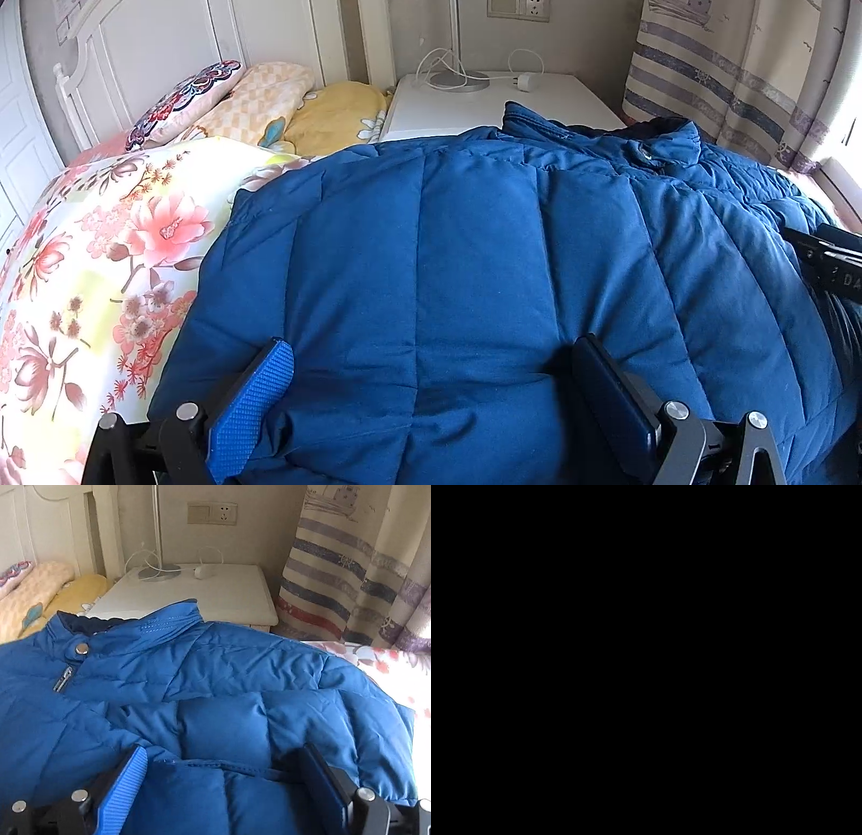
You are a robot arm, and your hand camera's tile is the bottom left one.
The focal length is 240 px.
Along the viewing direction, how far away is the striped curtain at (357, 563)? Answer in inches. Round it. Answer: Maybe 18 inches.
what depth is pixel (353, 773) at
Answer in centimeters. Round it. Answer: Depth: 10 centimeters.
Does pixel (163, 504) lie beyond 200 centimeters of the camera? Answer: No
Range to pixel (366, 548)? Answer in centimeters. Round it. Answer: Roughly 41 centimeters.
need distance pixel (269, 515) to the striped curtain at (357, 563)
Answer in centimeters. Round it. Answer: Around 42 centimeters, point to point.
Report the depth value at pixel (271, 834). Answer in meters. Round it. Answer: Looks like 0.07 meters.
